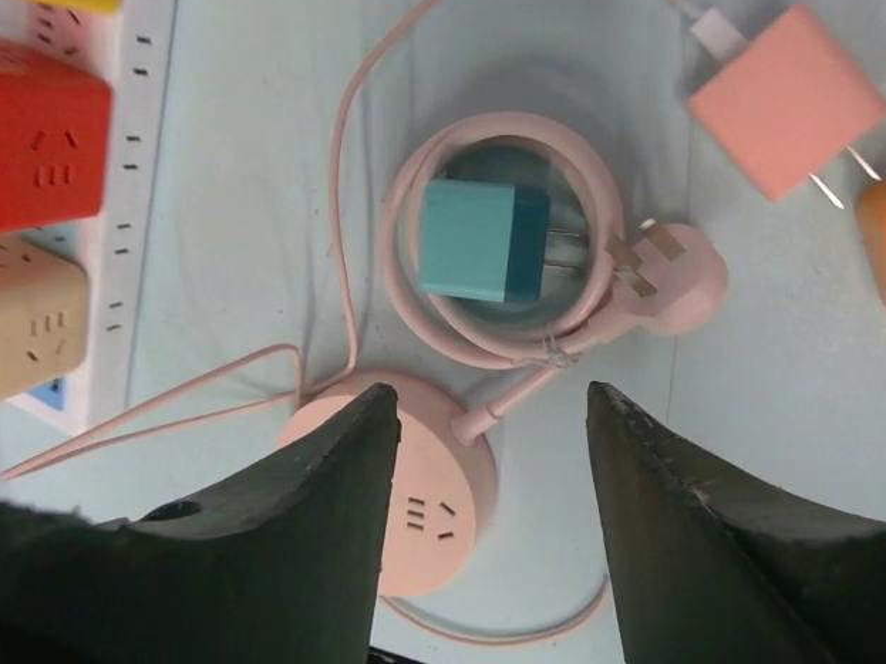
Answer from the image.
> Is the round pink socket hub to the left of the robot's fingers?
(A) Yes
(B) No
A
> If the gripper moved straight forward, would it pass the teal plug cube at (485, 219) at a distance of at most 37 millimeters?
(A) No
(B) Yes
B
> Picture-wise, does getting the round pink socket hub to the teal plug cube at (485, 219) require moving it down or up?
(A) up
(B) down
A
